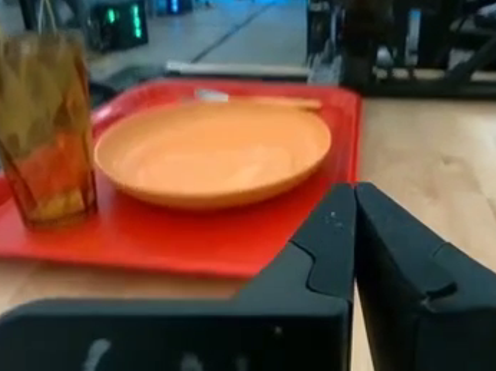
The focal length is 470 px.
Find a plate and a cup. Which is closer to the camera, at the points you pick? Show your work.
Plate: at (212, 152), depth ≈ 53.3 cm
Cup: at (30, 126), depth ≈ 35.7 cm
Depths: 35.7 < 53.3
Closer: cup
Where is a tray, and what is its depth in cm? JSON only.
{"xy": [136, 232], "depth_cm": 39.7}
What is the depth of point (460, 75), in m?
0.728
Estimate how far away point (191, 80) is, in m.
0.769
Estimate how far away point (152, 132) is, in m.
0.558
